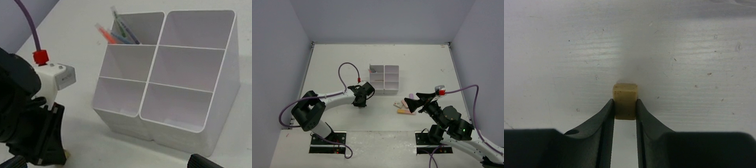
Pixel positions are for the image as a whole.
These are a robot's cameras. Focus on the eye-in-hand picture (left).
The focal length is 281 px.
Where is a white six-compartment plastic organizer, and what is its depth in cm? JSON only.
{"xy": [177, 131], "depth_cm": 36.3}
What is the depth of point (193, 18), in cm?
38.0
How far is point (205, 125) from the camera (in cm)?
33.5
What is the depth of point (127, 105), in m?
0.48
